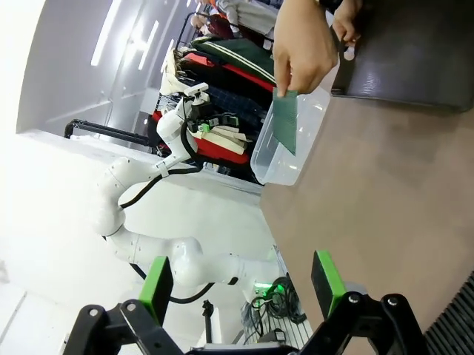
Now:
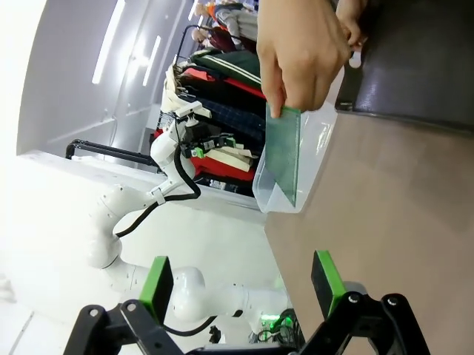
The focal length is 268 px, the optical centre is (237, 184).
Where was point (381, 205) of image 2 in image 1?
[365, 173]
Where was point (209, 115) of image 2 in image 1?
[207, 99]
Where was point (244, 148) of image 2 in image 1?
[239, 132]
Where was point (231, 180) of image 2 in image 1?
[225, 162]
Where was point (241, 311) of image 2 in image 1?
[236, 279]
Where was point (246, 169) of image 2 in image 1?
[241, 152]
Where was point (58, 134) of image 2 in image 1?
[56, 115]
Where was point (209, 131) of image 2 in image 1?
[214, 110]
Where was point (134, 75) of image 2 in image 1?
[131, 58]
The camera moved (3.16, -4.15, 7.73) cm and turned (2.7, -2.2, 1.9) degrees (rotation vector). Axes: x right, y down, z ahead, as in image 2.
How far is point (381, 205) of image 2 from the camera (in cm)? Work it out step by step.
Match in image 1: (365, 173)
Lens distortion: too large to triangulate
Depth ≈ 38.8 cm
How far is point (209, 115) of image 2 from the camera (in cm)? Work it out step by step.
Match in image 1: (207, 99)
Lens distortion: small
Without the rotation = (207, 99) rotated by (-2.7, 2.2, -1.9) degrees = (215, 114)
Disparity in x = 215 - 209 = 6 px, too small to triangulate
Depth ≈ 174.1 cm
